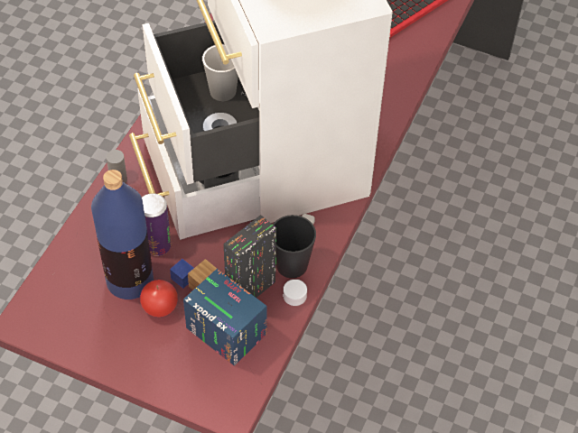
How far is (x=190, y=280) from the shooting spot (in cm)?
215.7

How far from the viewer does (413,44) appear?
8.396 feet

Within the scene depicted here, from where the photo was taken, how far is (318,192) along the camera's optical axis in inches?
88.38

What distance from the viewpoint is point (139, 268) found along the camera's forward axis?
2.098 m

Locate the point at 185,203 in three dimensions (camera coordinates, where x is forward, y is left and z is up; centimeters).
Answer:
(215.3, 18.9, 2.4)

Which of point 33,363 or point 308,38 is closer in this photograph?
point 308,38

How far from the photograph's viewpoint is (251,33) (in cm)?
189.4

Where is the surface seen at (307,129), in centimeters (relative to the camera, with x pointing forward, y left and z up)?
(208.0, -3.3, 15.4)

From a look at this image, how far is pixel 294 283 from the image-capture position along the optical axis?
216.4 centimetres

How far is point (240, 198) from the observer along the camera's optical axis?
219.9 cm

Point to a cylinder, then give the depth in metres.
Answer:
[116, 163], 2.261 metres

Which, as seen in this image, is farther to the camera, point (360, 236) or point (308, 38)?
point (360, 236)

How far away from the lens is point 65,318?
84.17 inches

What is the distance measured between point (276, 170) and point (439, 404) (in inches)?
43.72

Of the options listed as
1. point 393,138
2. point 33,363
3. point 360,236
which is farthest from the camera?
point 360,236

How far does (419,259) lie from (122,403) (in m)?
0.908

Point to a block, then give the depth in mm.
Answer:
(181, 272), 2162 mm

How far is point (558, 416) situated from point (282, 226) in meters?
1.191

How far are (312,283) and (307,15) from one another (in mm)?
533
